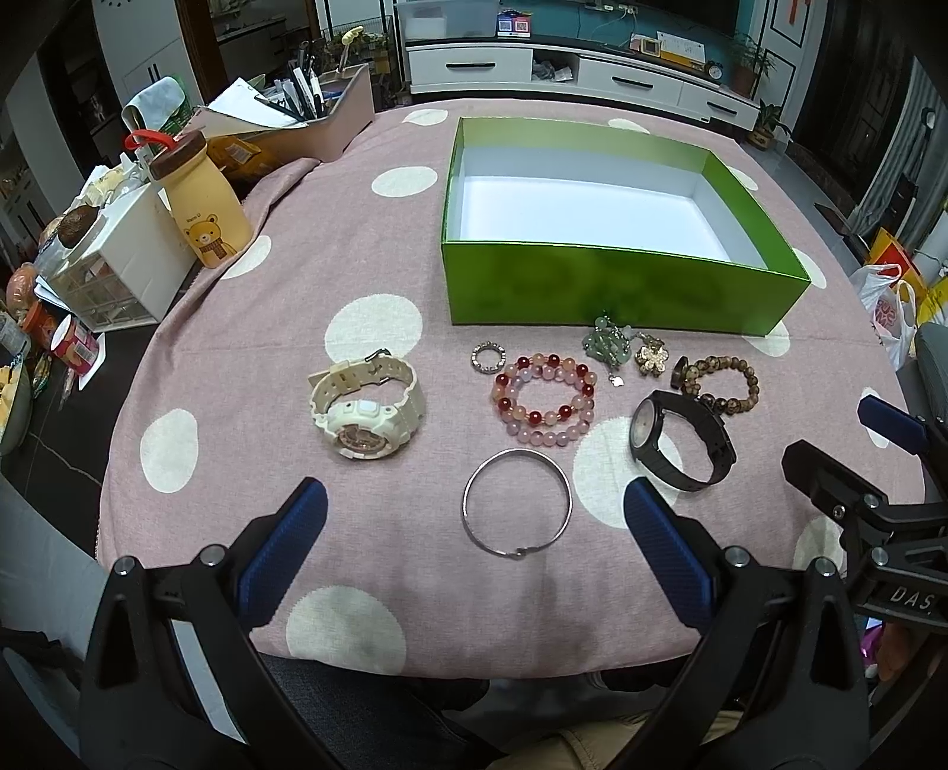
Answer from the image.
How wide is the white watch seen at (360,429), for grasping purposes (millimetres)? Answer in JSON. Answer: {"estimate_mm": 62}
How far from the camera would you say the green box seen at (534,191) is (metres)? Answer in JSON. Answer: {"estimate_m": 0.332}
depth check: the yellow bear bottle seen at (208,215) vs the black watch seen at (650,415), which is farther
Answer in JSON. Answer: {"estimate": "yellow bear bottle"}
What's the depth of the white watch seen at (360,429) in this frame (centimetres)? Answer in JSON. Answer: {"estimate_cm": 17.7}
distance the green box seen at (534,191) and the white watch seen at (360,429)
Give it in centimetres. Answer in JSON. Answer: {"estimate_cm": 29.0}
